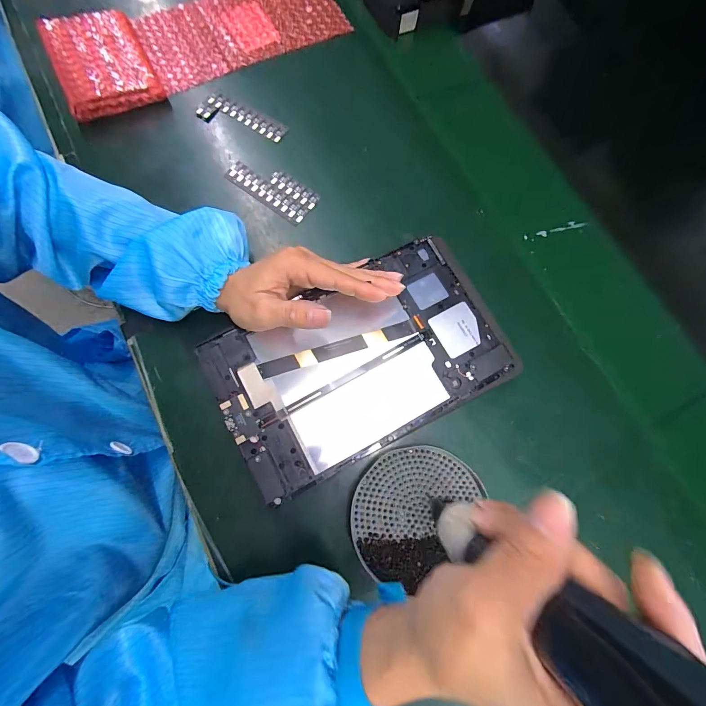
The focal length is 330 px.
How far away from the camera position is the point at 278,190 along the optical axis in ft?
1.16

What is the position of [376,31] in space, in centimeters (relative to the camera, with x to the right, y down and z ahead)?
(3.0, -41.5, 42.8)

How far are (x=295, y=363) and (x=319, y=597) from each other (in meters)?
0.17

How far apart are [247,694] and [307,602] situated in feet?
0.15

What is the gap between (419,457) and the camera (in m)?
0.29

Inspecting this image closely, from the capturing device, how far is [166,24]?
1.305ft

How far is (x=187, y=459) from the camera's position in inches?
11.40

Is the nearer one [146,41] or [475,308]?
[475,308]

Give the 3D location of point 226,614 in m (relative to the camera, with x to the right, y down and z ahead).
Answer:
(-0.085, 0.176, 0.223)

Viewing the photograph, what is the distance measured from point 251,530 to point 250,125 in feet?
1.38

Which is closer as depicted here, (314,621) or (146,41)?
(314,621)

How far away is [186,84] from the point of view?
382mm

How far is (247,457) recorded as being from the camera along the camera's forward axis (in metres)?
0.27

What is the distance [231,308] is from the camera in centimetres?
26.4

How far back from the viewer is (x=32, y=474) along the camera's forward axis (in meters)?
0.21

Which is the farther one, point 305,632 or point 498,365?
point 498,365

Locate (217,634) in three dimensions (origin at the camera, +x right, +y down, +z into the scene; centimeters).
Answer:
(-8.8, 18.2, 21.5)

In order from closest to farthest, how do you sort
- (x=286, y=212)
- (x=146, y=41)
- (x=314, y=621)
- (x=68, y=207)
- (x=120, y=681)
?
(x=314, y=621) → (x=120, y=681) → (x=68, y=207) → (x=286, y=212) → (x=146, y=41)

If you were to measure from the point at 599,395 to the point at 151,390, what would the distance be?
422mm

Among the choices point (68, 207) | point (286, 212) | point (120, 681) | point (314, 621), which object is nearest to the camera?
point (314, 621)

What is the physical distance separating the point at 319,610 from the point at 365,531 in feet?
0.30

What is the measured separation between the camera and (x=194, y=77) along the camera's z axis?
1.266 ft

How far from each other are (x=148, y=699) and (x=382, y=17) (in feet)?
2.32
